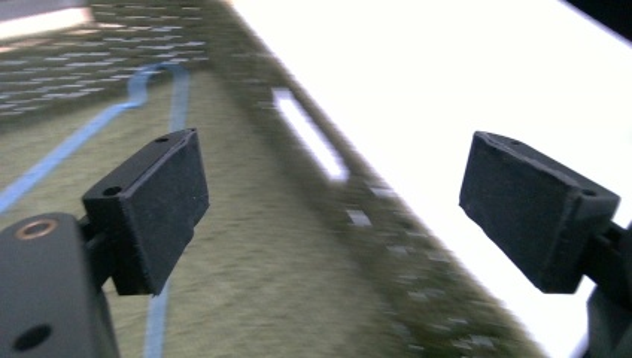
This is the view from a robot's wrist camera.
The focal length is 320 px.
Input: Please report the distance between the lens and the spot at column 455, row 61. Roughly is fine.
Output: roughly 43 centimeters
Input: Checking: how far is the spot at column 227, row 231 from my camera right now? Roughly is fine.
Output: roughly 26 centimeters
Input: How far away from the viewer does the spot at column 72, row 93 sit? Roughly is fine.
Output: roughly 29 centimeters
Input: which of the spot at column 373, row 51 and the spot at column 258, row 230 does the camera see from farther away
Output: the spot at column 373, row 51
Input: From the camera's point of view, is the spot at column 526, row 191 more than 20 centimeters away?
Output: no
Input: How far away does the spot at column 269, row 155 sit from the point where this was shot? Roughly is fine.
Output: roughly 30 centimeters
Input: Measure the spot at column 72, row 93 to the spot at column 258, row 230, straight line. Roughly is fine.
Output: roughly 21 centimeters
